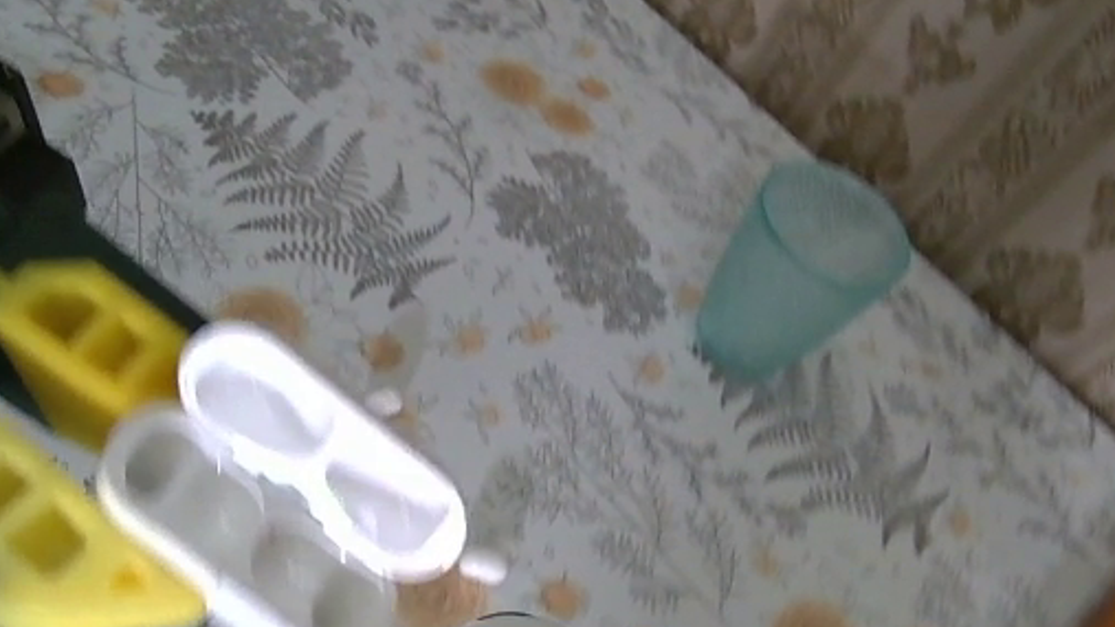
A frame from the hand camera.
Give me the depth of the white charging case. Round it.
Depth: 15 centimeters.
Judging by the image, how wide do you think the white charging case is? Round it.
Somewhere near 5 centimeters.
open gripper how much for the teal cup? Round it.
Maybe 7 centimeters.
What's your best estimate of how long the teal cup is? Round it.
close to 11 centimeters
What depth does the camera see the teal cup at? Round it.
41 centimeters.
